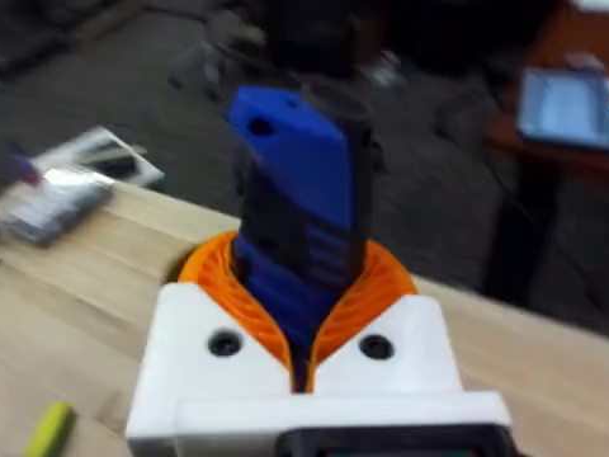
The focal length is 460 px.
How far is pixel <32, 180> from where the picture was taken in mm?
984
Depth-wise, which is further back, pixel <452, 184> or pixel <28, 182>?
pixel <452, 184>
How far into the scene is the point at <298, 217>, counting from the camera in mm?
158
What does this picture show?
A white gripper with orange fingers is in front of a blue and black object, above a light wooden table with a few blurry items on it.
In this image, which is closer: pixel <126, 66> or pixel <546, 401>?
pixel <546, 401>
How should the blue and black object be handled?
Grip it firmly and move it slowly.
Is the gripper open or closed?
The gripper looks closed around an object.
